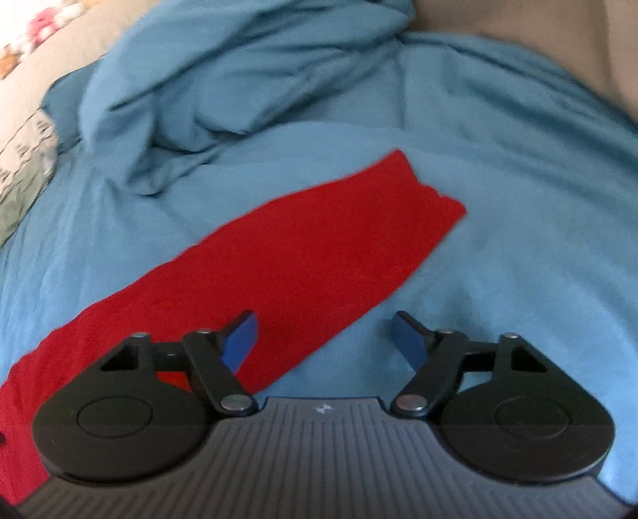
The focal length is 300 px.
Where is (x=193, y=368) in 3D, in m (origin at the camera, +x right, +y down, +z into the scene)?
(-0.038, 0.030, 0.076)

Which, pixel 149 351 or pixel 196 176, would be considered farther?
pixel 196 176

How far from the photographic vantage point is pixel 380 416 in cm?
5.6

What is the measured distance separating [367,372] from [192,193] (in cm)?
22.3

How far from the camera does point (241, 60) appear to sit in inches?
10.92

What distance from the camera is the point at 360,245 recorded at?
179 mm

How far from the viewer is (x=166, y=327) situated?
0.539ft

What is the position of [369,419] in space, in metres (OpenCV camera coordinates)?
(0.009, 0.032, 0.056)

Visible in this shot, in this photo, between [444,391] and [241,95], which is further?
[241,95]

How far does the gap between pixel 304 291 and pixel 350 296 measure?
27 mm

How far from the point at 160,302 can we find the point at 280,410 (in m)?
0.156

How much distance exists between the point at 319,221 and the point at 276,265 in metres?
0.041

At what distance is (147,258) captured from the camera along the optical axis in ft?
0.720

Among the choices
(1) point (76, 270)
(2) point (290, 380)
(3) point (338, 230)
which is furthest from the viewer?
(1) point (76, 270)

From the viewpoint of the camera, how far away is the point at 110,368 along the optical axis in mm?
70

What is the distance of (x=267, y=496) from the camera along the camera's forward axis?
0.036 m

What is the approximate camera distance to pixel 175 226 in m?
0.234
